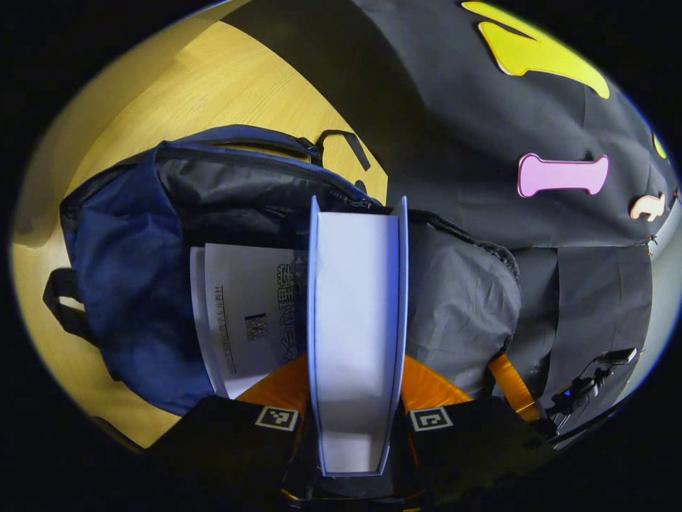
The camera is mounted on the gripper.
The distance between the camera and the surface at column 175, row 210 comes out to 5.2 inches.
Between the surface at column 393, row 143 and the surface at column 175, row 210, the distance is 17.8 inches.
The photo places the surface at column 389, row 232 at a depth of 3.8 inches.
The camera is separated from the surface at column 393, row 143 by 16.9 inches.
